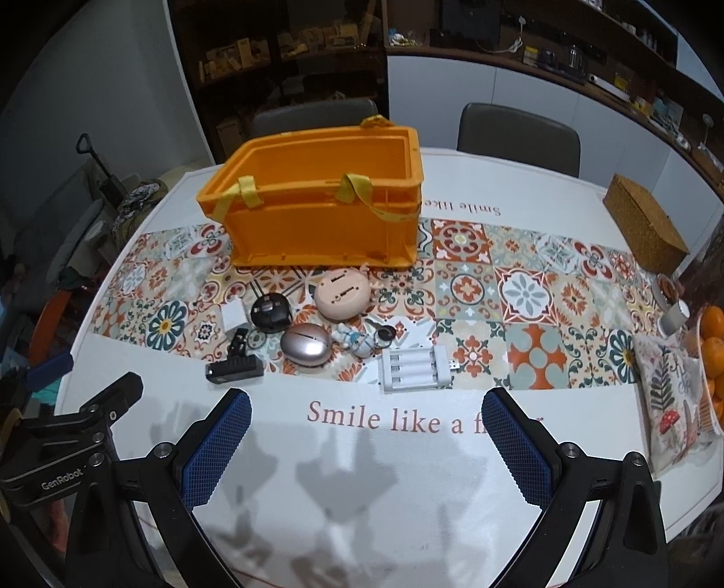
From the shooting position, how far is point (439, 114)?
0.82 metres

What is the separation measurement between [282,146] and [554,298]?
0.50 m

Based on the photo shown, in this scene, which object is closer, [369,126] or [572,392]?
[572,392]

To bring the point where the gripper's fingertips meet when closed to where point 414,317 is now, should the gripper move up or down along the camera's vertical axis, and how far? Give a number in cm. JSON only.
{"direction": "up", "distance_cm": 2.9}

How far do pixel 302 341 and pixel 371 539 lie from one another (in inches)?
9.17

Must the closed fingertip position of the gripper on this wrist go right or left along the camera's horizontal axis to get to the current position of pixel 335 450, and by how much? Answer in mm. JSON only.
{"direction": "left", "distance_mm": 34}

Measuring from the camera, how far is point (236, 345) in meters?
0.31

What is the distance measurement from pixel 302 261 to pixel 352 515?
33.5 cm

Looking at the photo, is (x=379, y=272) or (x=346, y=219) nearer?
(x=346, y=219)

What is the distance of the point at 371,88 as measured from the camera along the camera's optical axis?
98.8 centimetres

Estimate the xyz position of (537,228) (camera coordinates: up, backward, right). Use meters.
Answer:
(0.156, -0.435, 0.321)

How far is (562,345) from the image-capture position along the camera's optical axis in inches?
12.20

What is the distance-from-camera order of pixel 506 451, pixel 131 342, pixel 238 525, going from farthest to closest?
pixel 131 342
pixel 238 525
pixel 506 451

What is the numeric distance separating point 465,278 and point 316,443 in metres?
0.29

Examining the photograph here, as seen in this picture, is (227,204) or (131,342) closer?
(227,204)

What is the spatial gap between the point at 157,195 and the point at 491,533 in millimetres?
1705

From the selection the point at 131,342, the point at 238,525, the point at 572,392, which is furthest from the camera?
the point at 131,342

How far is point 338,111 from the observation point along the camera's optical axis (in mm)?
611

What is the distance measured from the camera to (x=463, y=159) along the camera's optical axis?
576mm

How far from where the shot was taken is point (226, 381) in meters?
0.31

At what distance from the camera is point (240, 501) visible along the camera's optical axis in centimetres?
23.7

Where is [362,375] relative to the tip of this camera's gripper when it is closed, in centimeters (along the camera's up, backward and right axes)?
(-3.6, -18.4, -0.6)

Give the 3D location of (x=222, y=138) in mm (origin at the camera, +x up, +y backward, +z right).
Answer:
(845, -1038, -699)

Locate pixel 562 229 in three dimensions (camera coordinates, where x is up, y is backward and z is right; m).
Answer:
(0.163, -0.435, 0.387)

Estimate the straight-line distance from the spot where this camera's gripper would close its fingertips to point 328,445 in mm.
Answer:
183

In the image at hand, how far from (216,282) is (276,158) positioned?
0.23 metres

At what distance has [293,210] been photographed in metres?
0.31
